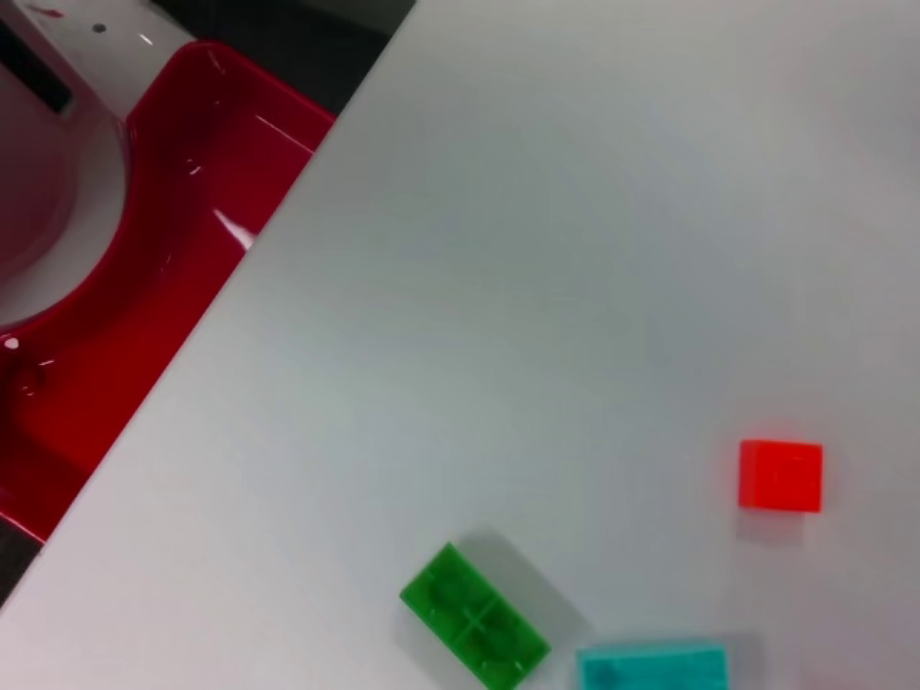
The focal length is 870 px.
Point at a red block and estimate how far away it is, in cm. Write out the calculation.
Location: (781, 473)
Edge pixels: (778, 509), (783, 442)
Span in the image = √((783 - 778)² + (509 - 442)²) = 67 px
True span ≈ 1.5 cm
Depth = focal length × true span / span in the image = 870 × 1.5 / 67 = 19.5 cm
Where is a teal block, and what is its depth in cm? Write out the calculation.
Location: (627, 667)
Edge pixels: (578, 666), (728, 666)
Span in the image = 728 - 578 = 150 px
True span ≈ 3.2 cm
Depth = focal length × true span / span in the image = 870 × 3.2 / 150 = 18.6 cm
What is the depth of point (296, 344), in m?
0.206
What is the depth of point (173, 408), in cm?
20.2
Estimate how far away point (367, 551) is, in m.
0.200
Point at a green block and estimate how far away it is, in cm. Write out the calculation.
Location: (452, 597)
Edge pixels: (449, 646), (501, 595)
Span in the image = √((501 - 449)² + (646 - 595)²) = 73 px
True span ≈ 1.6 cm
Depth = focal length × true span / span in the image = 870 × 1.6 / 73 = 19.1 cm
